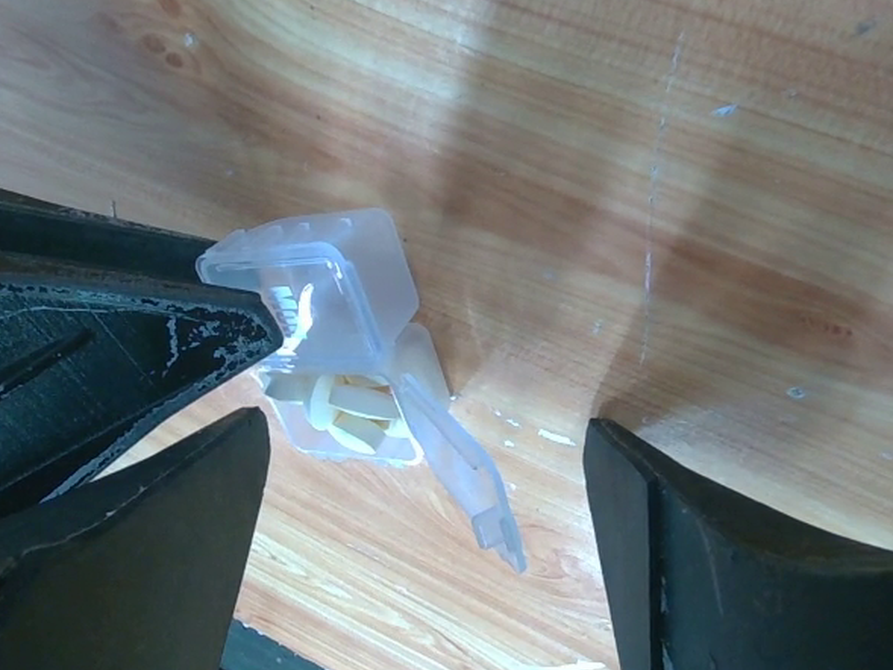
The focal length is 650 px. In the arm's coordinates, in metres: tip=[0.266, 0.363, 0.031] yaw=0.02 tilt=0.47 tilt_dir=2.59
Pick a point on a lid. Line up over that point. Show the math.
Lid: at (458, 460)
Going straight down, the gripper lands at: (424, 424)
Offset right in the picture ~ 0.012 m
Offset up in the picture ~ 0.001 m
Picture right, in the arm's axes = (cos(yaw), sin(yaw)) = (cos(0.02), sin(0.02)) = (1.000, 0.020)
Picture up, in the arm's axes = (-sin(yaw), cos(yaw)) = (-0.020, 1.000)
Move = offset right * picture right + offset up * picture up = 0.012 * (1.000, 0.020) + 0.001 * (-0.020, 1.000) = (0.012, 0.001) m
Target = tip + move = (0.266, 0.363) + (0.012, 0.001) = (0.278, 0.364) m
Distance to move = sqrt(0.012**2 + 0.001**2) = 0.012 m
Lined up before the move (within 0.02 m)? 0.012 < 0.02, so yes
